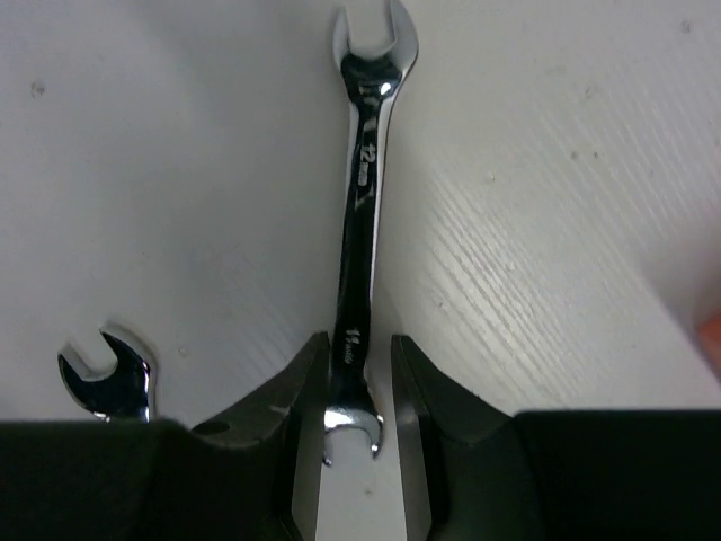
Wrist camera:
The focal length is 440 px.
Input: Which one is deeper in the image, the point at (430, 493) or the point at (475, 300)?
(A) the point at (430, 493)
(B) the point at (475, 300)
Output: B
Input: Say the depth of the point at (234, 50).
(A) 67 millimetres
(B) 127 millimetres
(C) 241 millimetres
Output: B
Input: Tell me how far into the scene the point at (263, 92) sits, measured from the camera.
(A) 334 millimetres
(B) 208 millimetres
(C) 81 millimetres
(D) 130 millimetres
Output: D
